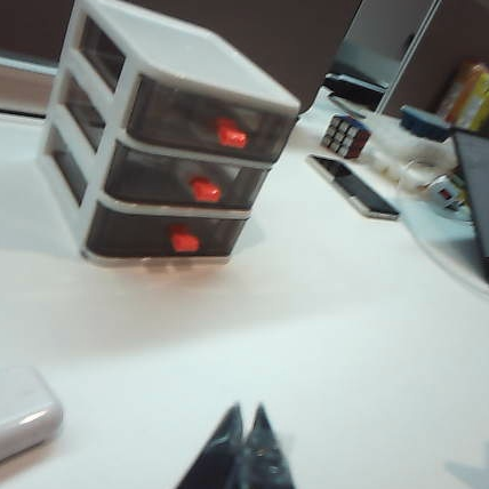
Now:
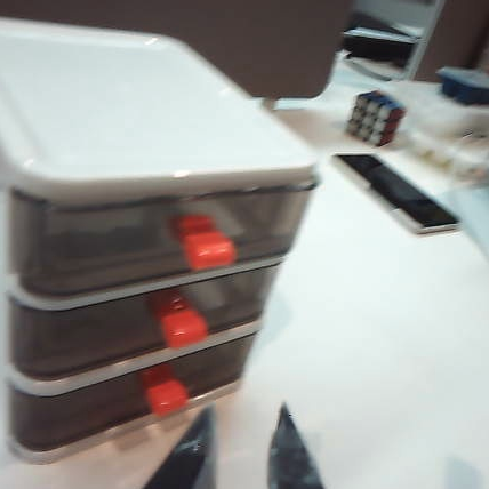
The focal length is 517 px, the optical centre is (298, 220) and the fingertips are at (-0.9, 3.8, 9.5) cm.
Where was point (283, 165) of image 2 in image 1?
[281, 103]
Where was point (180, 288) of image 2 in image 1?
[208, 167]
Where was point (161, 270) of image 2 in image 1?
[203, 146]
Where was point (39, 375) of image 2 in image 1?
[119, 198]
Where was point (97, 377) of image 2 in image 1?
[151, 211]
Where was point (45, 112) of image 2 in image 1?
[150, 44]
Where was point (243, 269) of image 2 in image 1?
[247, 165]
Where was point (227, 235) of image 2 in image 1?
[244, 131]
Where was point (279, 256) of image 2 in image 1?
[269, 163]
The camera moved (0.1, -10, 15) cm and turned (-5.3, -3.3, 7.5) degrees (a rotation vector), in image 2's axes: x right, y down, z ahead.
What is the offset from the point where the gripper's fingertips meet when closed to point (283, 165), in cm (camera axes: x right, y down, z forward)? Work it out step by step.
In image 1: (281, 103)
Lens distortion: small
Without the rotation = (281, 103) rotated by (5.3, 3.3, -7.5) degrees = (292, 53)
Shift in y = 53 - 165 = -112 px
Pixels from centre = 53 - 220 = -167 px
Depth = (focal length * move down - pixels from centre * move ahead) / shift = (517 * (-10) - (-167) * 15) / (-112) = (-5170 - (-2505)) / (-112) = -2665 / (-112) = 23.8 cm
Right of the camera = (x - centre x) * depth / focal length = (283 - 298) * 23.8 / 517 = -0.7 cm
Down from the camera = (y - centre y) * depth / focal length = (165 - 220) * 23.8 / 517 = -2.5 cm
From the fingertips = (right, down, depth) - fingertips = (-0.7, -2.5, 23.8) - (-0.9, 3.8, 9.5) = (0.2, -6.3, 14.3) cm
Between the fingers? no
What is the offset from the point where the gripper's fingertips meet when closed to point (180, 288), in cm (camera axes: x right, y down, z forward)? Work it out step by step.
In image 1: (208, 167)
Lens distortion: small
Without the rotation = (208, 167) rotated by (5.3, 3.3, -7.5) degrees = (228, 129)
Shift in y = 129 - 288 = -159 px
Pixels from centre = 129 - 220 = -91 px
Depth = (focal length * move down - pixels from centre * move ahead) / shift = (517 * (-10) - (-91) * 15) / (-159) = (-5170 - (-1365)) / (-159) = -3805 / (-159) = 23.9 cm
Right of the camera = (x - centre x) * depth / focal length = (180 - 298) * 23.9 / 517 = -5.5 cm
Down from the camera = (y - centre y) * depth / focal length = (288 - 220) * 23.9 / 517 = 3.1 cm
From the fingertips = (right, down, depth) - fingertips = (-5.5, 3.1, 23.9) - (-0.9, 3.8, 9.5) = (-4.6, -0.7, 14.4) cm
Between the fingers? no
